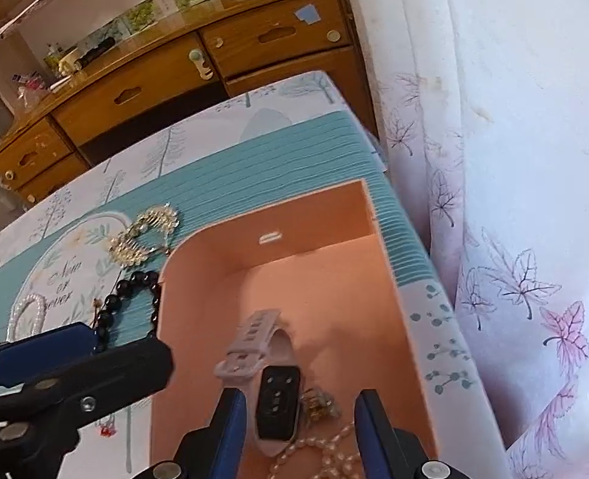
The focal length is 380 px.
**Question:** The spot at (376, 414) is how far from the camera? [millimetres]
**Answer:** around 102mm

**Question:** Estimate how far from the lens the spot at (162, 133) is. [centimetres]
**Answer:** around 50.2cm

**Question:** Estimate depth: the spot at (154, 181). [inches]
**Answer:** around 16.1in

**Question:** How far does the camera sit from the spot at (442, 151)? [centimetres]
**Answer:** around 48.4cm

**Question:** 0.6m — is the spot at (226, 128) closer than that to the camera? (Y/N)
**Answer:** Y

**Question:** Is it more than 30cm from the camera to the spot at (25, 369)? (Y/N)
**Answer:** N

